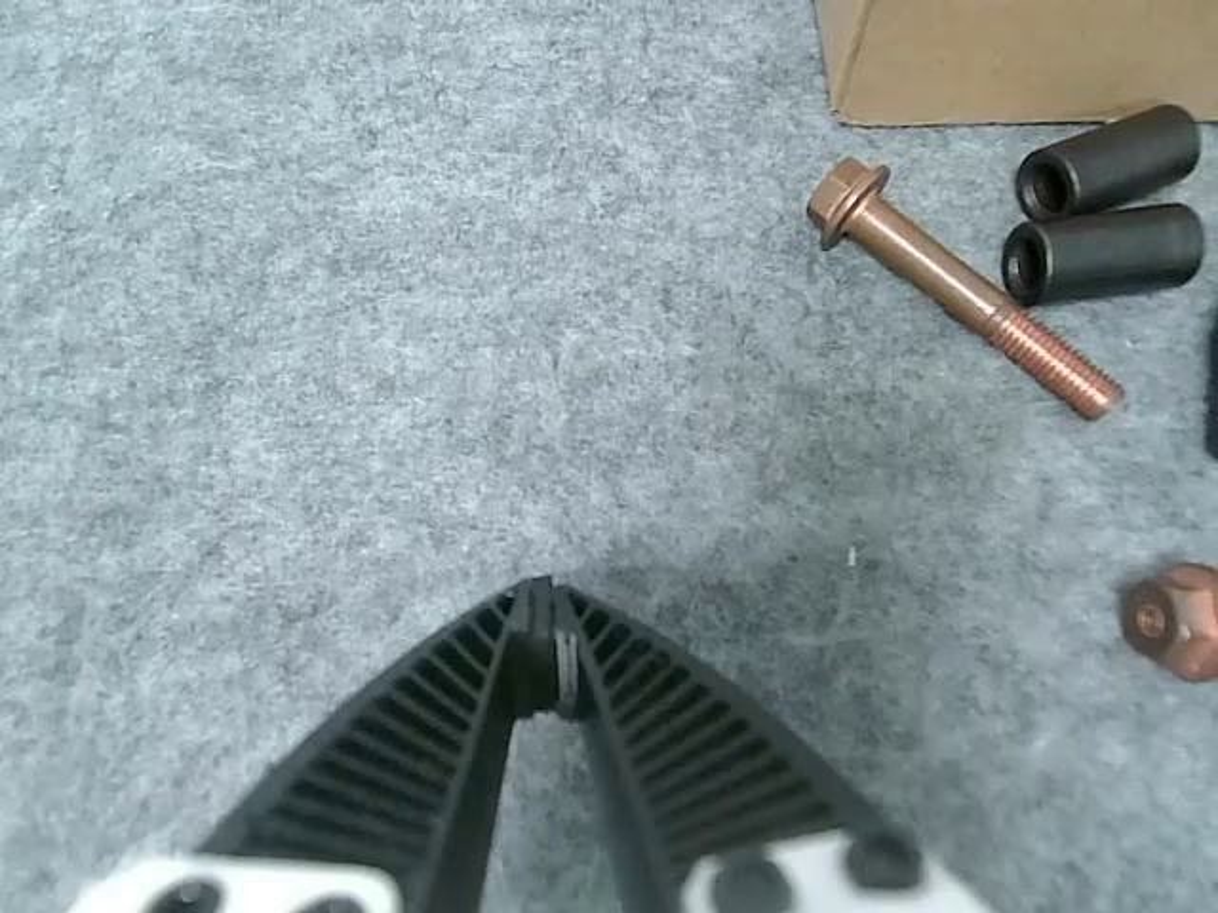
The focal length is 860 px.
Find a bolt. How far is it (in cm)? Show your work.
Location: (962, 290)
Endpoints: (825, 180), (1061, 400)
Size in pixels = √((1061 - 825)² + (400 - 180)²) = 323 px
Actual size ≈ 6.7 cm
Distance from the camera = focal length × actual size / size in pixels = 860 × 6.7 / 323 = 17.8 cm
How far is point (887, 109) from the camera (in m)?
0.202
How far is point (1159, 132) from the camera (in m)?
0.188
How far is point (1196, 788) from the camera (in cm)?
14.8
